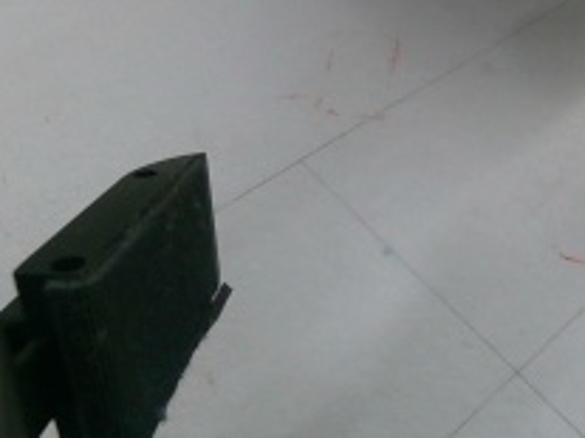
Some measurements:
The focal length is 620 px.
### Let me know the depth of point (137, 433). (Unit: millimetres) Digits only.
81

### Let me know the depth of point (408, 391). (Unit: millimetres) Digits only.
152

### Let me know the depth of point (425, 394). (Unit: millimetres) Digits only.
151

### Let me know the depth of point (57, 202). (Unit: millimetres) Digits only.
193

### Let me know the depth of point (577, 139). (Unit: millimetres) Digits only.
199

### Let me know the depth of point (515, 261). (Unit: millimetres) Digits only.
173

